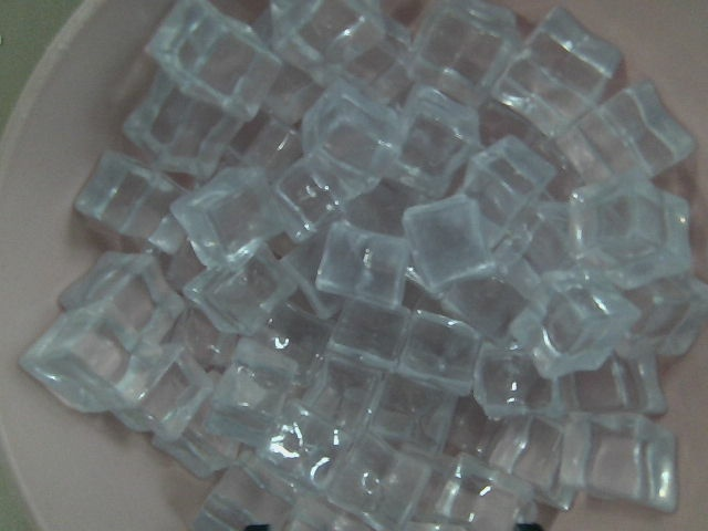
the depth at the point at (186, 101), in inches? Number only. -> 5.9
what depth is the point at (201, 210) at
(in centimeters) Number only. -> 15.5
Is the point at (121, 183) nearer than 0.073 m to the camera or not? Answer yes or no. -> no
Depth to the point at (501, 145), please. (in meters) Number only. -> 0.153
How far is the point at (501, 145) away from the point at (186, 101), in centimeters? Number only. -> 9.3
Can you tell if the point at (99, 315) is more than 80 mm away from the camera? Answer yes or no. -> yes
